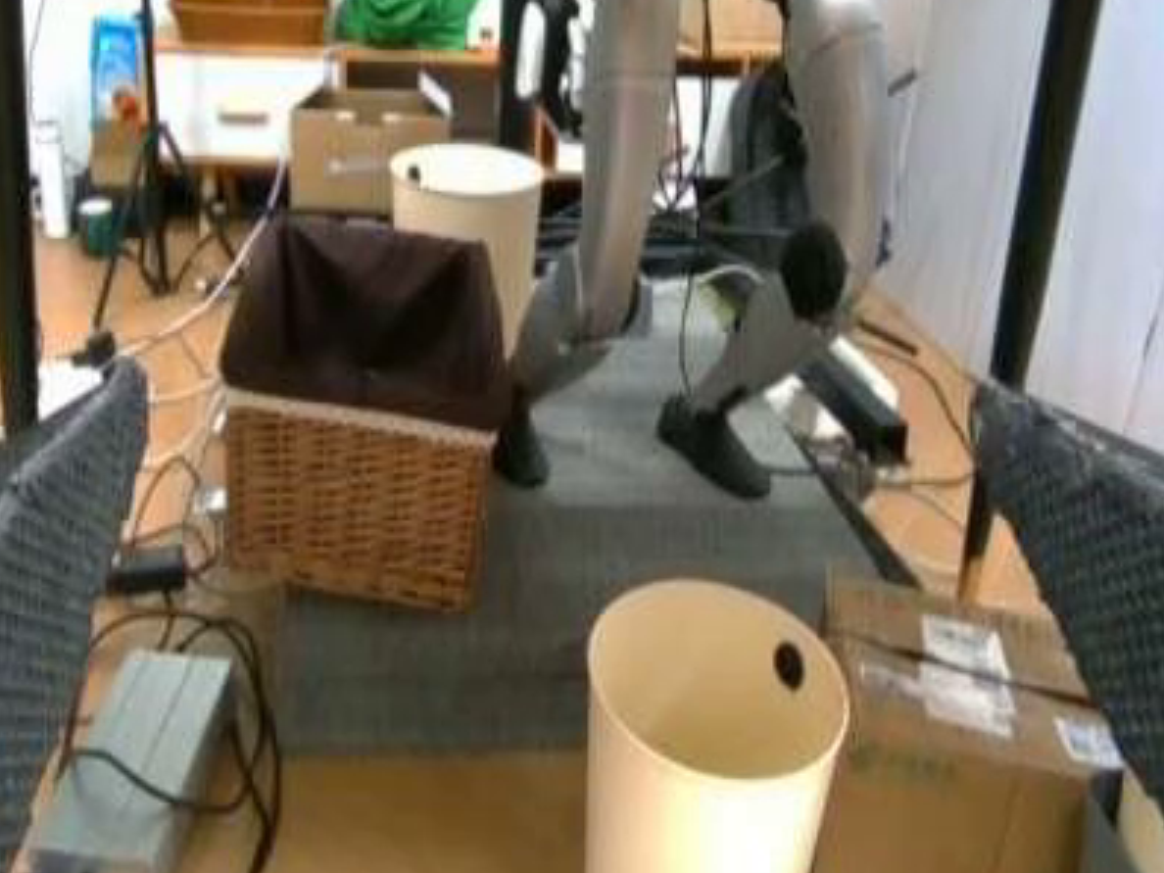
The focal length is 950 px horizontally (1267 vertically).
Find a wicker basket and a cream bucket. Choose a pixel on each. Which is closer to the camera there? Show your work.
Wicker basket: pixel (368, 424), depth ≈ 105.6 cm
Cream bucket: pixel (709, 792), depth ≈ 74.5 cm
Compare the depths: 74.5 < 105.6
Answer: cream bucket
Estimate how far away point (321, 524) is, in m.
1.107
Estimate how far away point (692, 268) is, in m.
2.131
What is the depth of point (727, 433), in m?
1.419
